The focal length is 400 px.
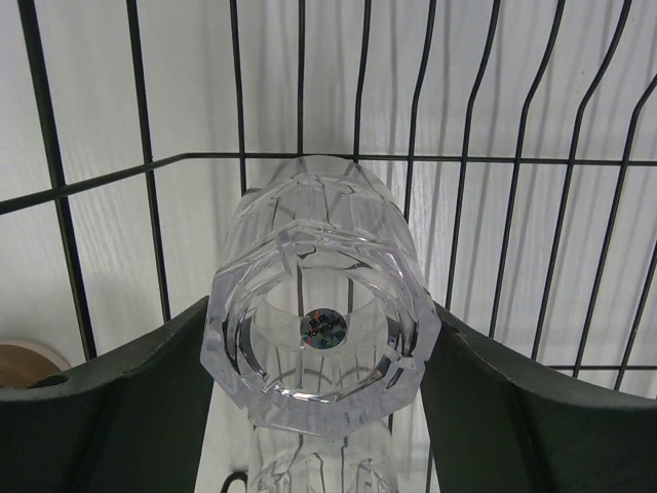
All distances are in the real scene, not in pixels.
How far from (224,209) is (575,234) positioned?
19.5cm

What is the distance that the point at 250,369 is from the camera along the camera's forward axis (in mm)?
108

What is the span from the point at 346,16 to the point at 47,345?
24.4 cm

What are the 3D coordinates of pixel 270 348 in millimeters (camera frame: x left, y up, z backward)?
(17, -28, -115)

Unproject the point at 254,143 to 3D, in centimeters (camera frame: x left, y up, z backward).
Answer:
(3.7, 5.4, -20.2)

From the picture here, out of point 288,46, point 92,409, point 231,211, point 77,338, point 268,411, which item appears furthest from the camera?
point 77,338

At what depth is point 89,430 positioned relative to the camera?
0.07m

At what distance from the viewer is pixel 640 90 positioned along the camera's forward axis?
0.657 ft

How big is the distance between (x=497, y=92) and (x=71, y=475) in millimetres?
216

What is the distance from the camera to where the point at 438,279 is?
23.0 centimetres

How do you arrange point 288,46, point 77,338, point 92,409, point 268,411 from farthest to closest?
1. point 77,338
2. point 288,46
3. point 268,411
4. point 92,409

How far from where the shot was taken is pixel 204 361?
0.10 m

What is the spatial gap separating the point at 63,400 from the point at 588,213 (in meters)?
0.25

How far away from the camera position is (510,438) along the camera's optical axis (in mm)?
67

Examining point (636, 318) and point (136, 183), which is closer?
point (136, 183)

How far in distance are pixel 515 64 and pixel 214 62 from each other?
146 millimetres

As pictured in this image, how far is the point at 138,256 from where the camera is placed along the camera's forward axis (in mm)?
219

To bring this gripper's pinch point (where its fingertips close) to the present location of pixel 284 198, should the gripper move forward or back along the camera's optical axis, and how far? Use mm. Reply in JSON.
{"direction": "back", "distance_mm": 26}

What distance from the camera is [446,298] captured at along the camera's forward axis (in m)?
0.23

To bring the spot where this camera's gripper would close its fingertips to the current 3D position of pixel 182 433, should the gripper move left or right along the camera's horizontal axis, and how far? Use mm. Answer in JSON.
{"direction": "left", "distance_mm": 35}

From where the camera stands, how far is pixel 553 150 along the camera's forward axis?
8.22 inches

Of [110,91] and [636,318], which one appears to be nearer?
[110,91]

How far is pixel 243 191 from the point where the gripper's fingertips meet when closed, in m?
0.09

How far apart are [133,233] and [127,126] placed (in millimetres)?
55

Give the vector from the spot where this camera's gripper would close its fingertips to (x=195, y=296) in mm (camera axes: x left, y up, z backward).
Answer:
(72, -6, -79)

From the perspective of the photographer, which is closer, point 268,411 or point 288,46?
point 268,411

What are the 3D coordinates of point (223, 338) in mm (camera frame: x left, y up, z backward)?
(27, -23, -105)
